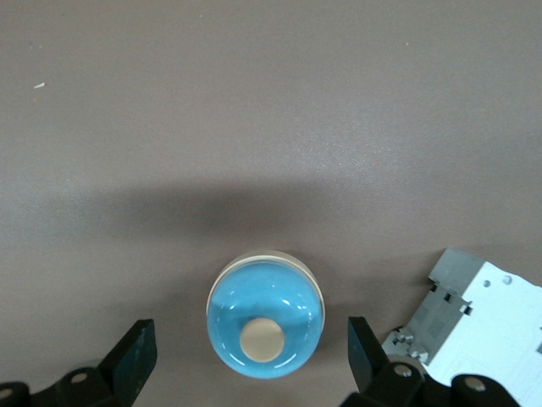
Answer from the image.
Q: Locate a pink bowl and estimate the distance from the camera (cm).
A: I can't answer that: there isn't a pink bowl in the photo.
